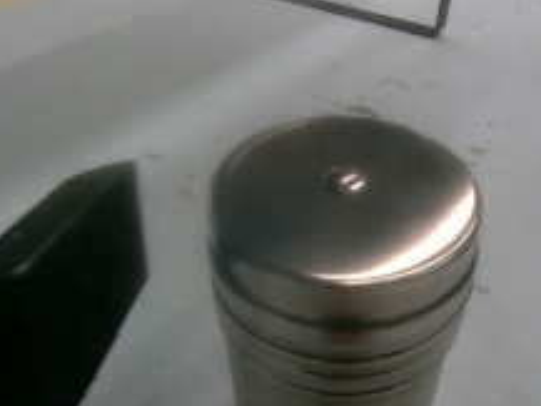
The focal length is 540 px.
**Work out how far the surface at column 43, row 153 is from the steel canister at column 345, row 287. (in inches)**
About 7.6 inches.

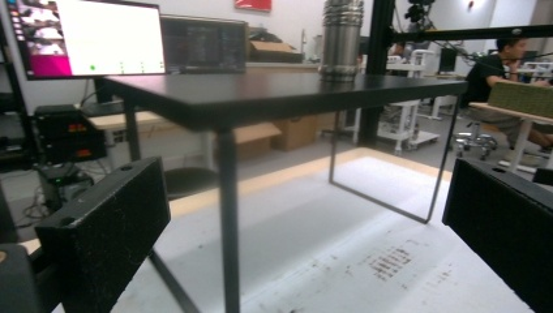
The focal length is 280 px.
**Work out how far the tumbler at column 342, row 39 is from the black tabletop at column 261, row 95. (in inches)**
About 6.2 inches.

